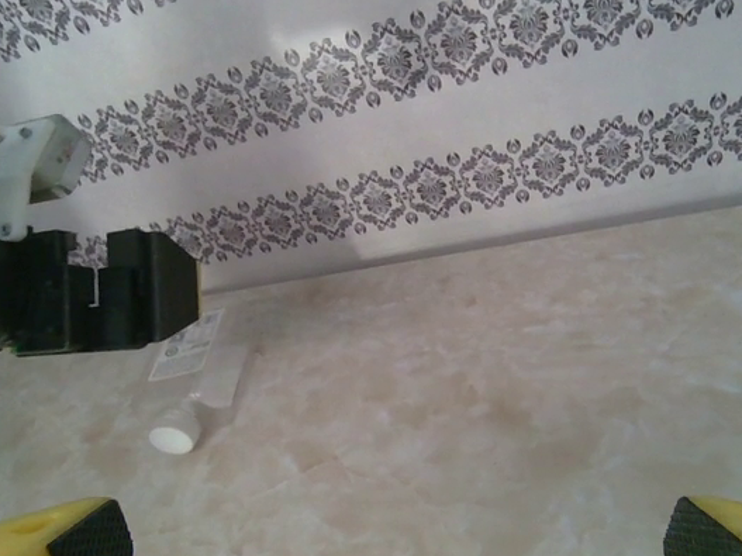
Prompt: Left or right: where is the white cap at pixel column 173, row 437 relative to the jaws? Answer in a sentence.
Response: It's left for the white cap at pixel column 173, row 437.

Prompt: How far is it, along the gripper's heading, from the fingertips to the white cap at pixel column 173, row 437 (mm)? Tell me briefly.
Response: Roughly 310mm.

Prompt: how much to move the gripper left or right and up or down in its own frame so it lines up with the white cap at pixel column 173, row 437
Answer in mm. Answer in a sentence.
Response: Shift 188mm left and 225mm down.

